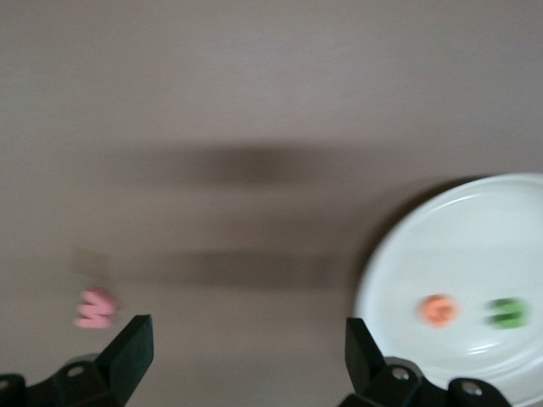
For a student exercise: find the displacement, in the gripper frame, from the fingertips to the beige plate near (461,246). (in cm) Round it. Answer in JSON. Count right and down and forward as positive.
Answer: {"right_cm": 16, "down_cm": -2, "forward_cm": 9}
